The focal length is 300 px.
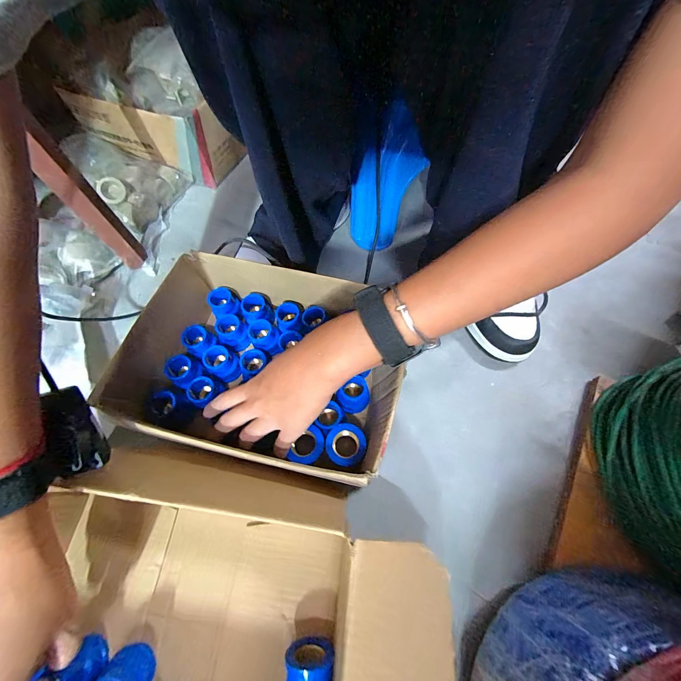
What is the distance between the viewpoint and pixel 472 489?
33.9 centimetres

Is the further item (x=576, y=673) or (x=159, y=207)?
(x=159, y=207)

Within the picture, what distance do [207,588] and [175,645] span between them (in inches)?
1.93

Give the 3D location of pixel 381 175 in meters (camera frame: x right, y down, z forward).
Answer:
(0.056, -0.225, 0.405)

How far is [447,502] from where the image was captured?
331 millimetres

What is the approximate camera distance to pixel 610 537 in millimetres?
287

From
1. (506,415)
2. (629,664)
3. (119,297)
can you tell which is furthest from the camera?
(119,297)

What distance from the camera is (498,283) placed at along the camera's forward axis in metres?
0.195

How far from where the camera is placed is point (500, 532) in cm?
31.7

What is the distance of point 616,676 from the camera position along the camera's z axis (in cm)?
19.5

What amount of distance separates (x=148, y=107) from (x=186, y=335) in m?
0.403

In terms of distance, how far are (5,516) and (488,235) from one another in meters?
0.348

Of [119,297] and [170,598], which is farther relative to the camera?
[119,297]

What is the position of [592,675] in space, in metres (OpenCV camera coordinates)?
(0.167, 0.222, 0.197)

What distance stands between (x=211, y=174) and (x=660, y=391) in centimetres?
72.7

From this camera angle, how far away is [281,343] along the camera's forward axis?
39.4 centimetres

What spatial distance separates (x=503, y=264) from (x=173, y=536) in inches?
15.88

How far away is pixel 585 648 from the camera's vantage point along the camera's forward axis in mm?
212

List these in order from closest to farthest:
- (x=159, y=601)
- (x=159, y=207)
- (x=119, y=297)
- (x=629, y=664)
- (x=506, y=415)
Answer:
1. (x=629, y=664)
2. (x=159, y=601)
3. (x=506, y=415)
4. (x=119, y=297)
5. (x=159, y=207)

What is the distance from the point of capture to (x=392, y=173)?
39.7cm

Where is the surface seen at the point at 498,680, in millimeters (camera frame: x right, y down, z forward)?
(123, 265, 232)

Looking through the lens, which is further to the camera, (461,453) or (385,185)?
(385,185)

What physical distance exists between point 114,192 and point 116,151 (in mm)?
88
